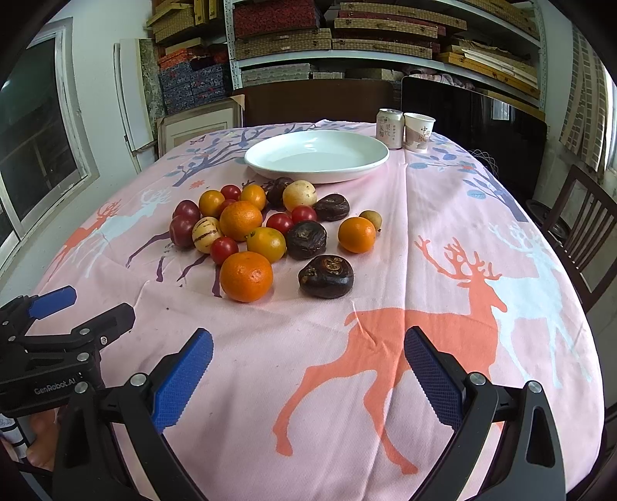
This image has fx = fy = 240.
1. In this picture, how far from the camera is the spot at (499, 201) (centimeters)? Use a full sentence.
The distance from the camera to the spot at (499, 201) is 28.8 centimeters.
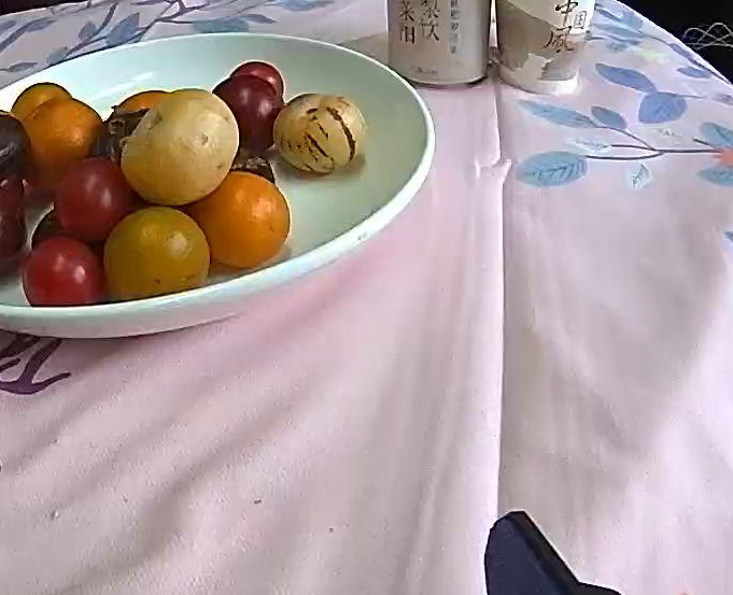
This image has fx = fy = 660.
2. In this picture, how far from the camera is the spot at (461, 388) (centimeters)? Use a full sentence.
The distance from the camera to the spot at (461, 388) is 21.6 centimeters.
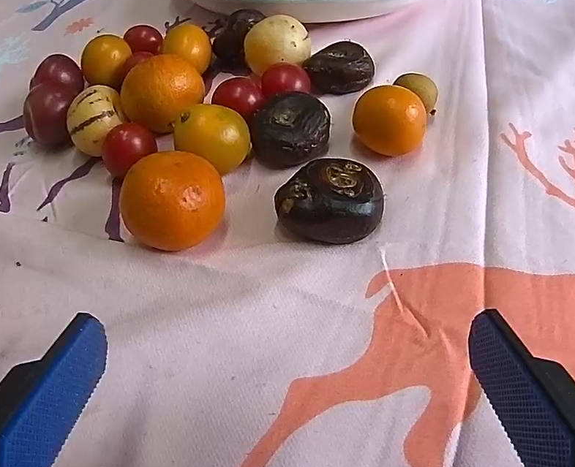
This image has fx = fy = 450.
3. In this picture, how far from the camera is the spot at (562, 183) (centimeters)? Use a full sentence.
The distance from the camera to the spot at (562, 183) is 20.2 centimeters.
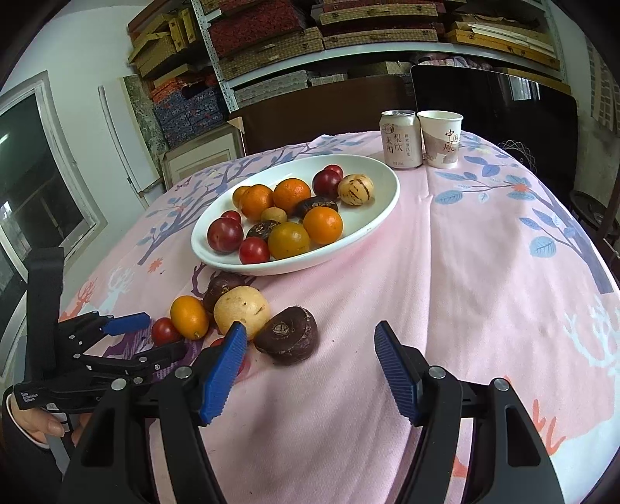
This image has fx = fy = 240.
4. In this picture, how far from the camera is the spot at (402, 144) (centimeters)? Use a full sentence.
The distance from the camera to the spot at (402, 144) is 30.3 centimeters.
